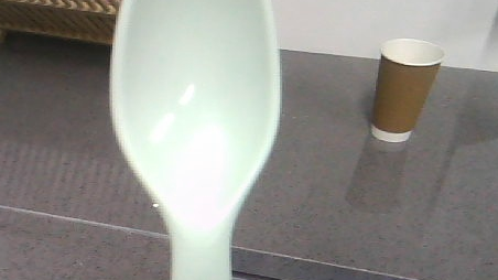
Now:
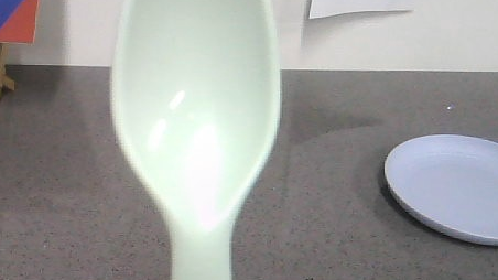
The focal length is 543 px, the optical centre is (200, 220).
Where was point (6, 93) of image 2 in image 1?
hidden
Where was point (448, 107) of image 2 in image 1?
out of view
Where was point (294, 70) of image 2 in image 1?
[473, 69]
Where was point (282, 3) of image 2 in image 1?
[473, 2]
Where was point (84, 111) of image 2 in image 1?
hidden
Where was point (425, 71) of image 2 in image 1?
out of view
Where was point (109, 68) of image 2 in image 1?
[286, 51]
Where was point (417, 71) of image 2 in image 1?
out of view
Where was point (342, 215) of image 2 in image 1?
out of view
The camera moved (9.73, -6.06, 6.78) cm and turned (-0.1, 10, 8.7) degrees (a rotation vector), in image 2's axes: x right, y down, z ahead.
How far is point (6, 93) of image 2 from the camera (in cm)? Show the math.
Same point in image 1: hidden, so can't triangulate
Depth by eye ≈ 94.7 cm
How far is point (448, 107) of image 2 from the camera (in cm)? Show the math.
Same point in image 1: out of view, so can't triangulate
Depth by eye ≈ 91.5 cm
